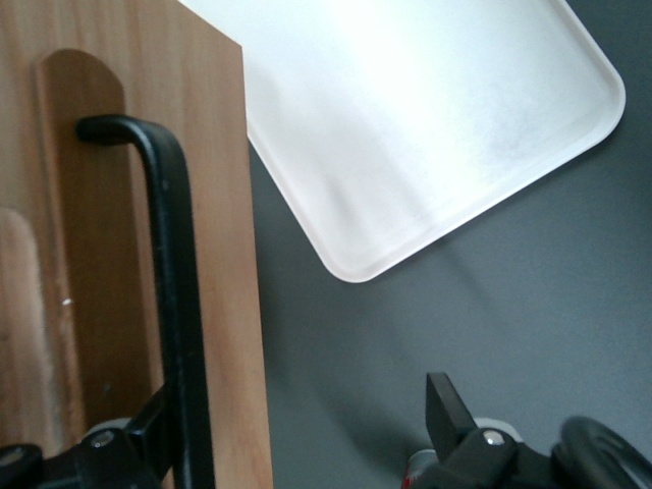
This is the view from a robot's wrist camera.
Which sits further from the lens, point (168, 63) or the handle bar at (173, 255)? Point (168, 63).
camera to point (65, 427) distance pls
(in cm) ~12.2 cm.
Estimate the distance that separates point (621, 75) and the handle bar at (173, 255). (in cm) ~33.0 cm.
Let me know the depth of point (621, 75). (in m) ~0.281 m.
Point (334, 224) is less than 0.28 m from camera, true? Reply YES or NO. NO.
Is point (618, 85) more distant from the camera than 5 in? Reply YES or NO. YES.
